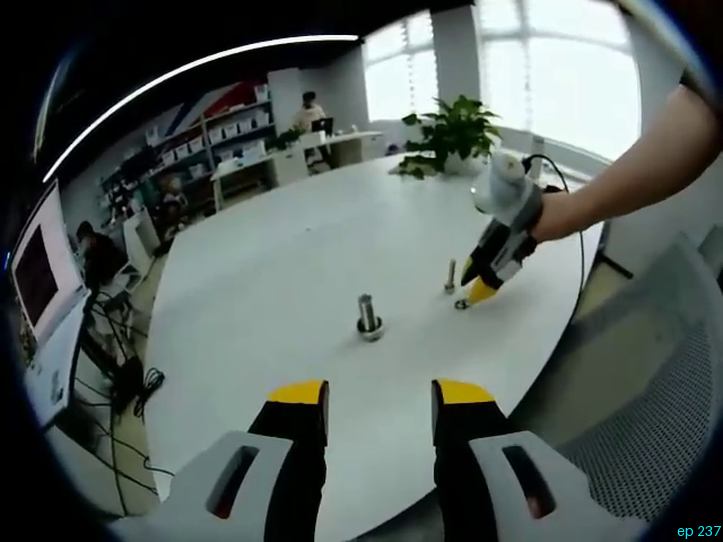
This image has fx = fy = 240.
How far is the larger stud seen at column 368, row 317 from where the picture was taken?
approximately 0.302 m
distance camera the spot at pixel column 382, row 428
approximately 0.222 m
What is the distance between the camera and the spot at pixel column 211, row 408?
approximately 0.235 m
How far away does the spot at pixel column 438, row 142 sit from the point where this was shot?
approximately 0.785 m
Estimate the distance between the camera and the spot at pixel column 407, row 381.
approximately 0.267 m
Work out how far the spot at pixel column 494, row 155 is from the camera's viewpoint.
approximately 0.215 m
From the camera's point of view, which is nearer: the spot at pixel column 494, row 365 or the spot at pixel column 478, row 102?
the spot at pixel column 494, row 365
